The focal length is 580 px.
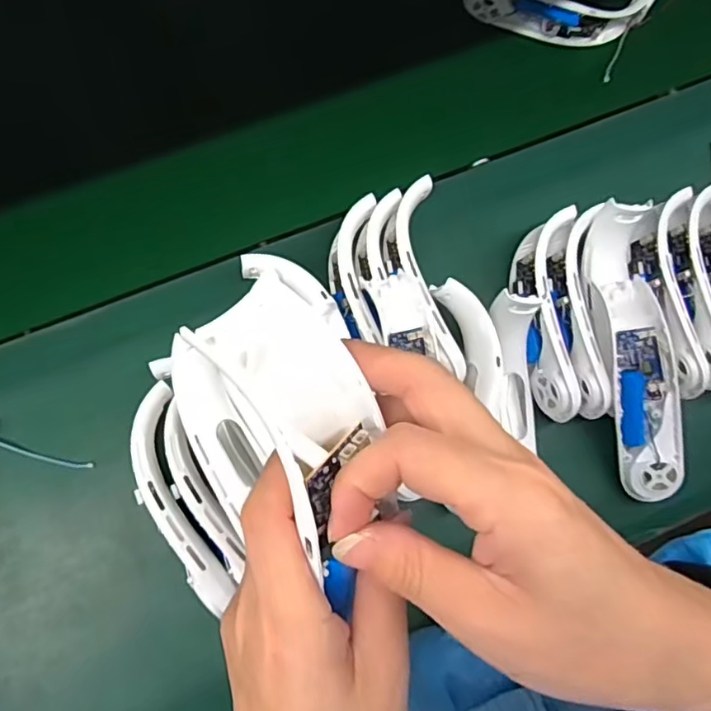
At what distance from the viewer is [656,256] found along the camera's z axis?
55.5cm

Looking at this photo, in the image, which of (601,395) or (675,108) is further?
(675,108)

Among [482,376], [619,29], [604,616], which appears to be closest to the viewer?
[604,616]

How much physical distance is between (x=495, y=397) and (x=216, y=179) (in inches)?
21.97

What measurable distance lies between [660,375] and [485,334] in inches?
5.98

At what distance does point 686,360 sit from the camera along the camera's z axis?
54.3 centimetres

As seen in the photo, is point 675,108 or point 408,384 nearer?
point 408,384

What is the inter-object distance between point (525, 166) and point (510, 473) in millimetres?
570

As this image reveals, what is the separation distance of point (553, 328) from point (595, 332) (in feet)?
0.179

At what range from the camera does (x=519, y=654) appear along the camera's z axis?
0.181 metres

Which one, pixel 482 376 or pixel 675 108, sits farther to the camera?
pixel 675 108

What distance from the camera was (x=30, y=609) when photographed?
486 mm

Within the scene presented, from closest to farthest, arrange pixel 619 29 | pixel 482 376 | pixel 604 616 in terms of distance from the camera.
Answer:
pixel 604 616, pixel 482 376, pixel 619 29

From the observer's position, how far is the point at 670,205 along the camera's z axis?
1.891ft

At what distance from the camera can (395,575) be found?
7.34 inches

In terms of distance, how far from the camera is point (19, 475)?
1.643 feet

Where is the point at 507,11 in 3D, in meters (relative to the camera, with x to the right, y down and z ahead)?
(0.168, -0.381, 0.619)

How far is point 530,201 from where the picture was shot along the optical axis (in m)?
0.675

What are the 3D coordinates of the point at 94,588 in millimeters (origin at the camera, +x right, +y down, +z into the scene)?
(-225, 198, 499)

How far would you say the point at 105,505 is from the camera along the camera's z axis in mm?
508

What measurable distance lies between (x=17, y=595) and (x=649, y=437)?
0.558 meters

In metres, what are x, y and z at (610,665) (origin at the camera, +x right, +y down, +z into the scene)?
(0.072, 0.088, 0.180)

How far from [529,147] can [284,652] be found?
613 millimetres
